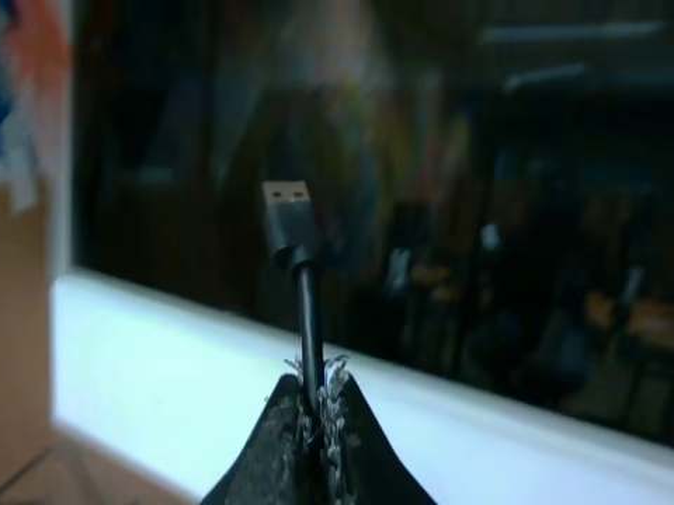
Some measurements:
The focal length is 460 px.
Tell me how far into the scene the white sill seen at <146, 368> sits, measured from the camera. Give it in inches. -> 36.2 in
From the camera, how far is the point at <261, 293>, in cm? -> 84.7 cm
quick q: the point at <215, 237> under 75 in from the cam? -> yes
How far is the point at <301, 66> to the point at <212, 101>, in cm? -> 19.5 cm
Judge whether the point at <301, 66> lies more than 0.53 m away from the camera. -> yes
